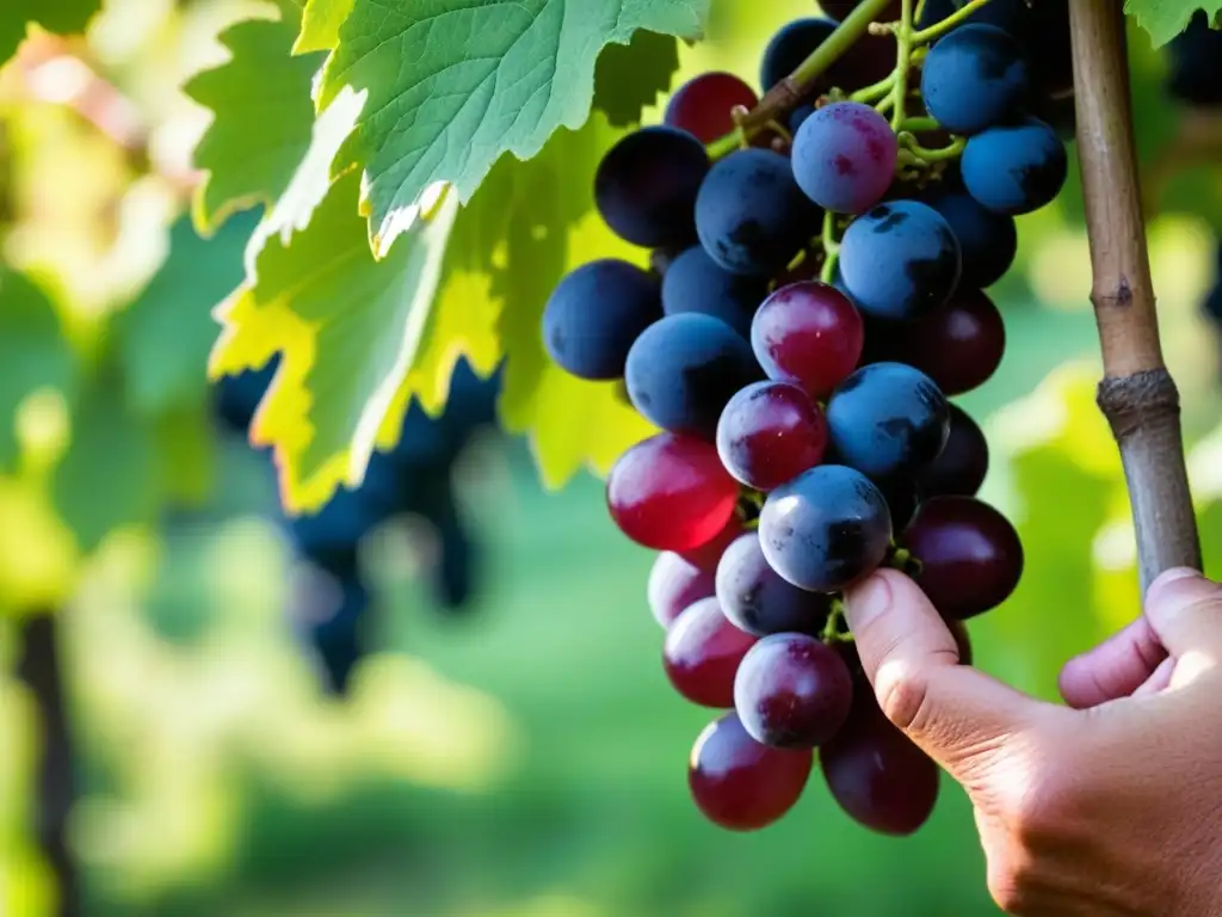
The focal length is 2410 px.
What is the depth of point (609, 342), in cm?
40.2
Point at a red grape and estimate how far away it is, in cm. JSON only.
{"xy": [878, 771], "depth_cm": 38.6}
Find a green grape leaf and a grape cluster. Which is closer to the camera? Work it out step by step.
Green grape leaf: pixel (333, 337), depth ≈ 46.9 cm
Grape cluster: pixel (374, 506), depth ≈ 80.8 cm
Compare the depths: 46.9 < 80.8
Closer: green grape leaf
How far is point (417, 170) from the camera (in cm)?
36.1
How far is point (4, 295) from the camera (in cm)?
66.3
